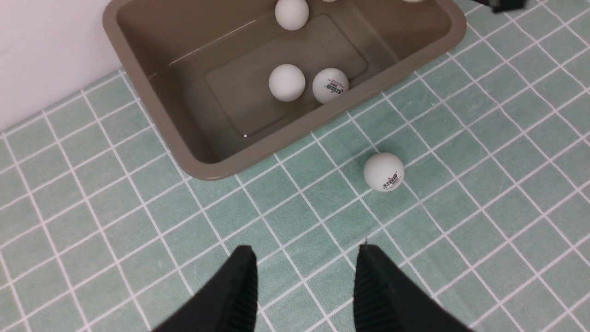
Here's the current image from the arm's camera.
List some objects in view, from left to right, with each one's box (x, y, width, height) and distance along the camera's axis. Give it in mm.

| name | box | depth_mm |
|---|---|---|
| brown plastic bin | [103, 0, 363, 180] | 498 |
| white ping pong ball | [269, 64, 37, 38] | 451 |
| white ping pong ball | [312, 68, 37, 36] | 442 |
| white ping pong ball | [364, 153, 41, 39] | 406 |

